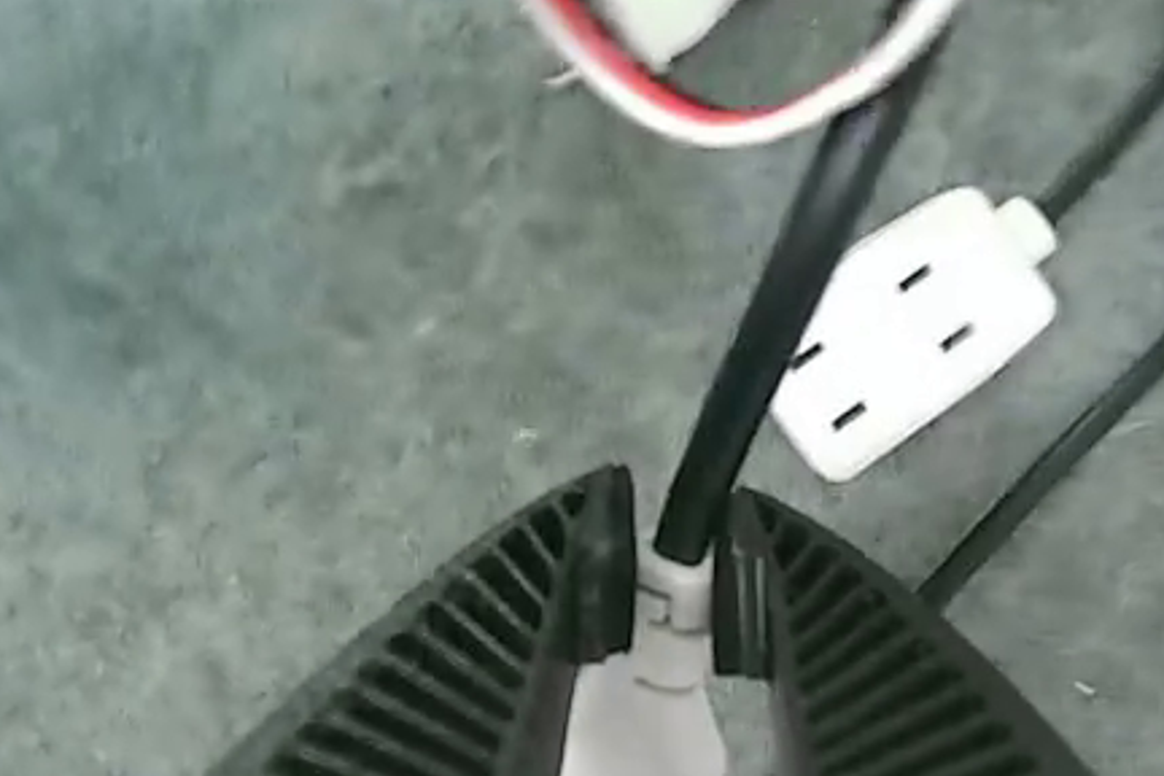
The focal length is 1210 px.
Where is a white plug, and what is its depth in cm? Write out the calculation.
Position in the image: (941, 295)
Opposite edges: (777, 419), (1046, 221)
Size in the image = √((1046 − 777)² + (419 − 221)²) = 334 px
Physical size ≈ 5.9 cm
Distance = focal length × physical size ÷ size in the image = 1210 × 5.9 ÷ 334 = 21.4 cm
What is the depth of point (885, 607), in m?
0.11
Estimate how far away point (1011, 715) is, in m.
0.10
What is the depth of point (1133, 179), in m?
0.23
